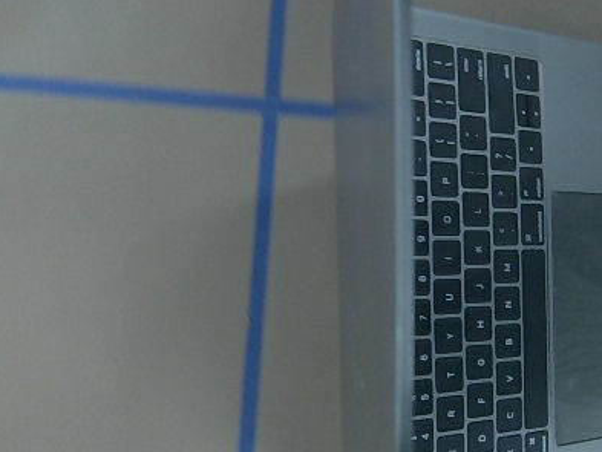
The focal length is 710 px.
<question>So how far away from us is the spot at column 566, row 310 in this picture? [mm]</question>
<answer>403 millimeters</answer>
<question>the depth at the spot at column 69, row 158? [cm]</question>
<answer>44.8 centimeters</answer>
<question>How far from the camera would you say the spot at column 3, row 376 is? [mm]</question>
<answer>428 millimeters</answer>
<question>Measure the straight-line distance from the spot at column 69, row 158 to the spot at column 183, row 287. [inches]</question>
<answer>4.2 inches</answer>
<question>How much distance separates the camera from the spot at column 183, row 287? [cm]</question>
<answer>43.5 centimeters</answer>
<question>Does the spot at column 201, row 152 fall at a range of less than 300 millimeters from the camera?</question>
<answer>no</answer>
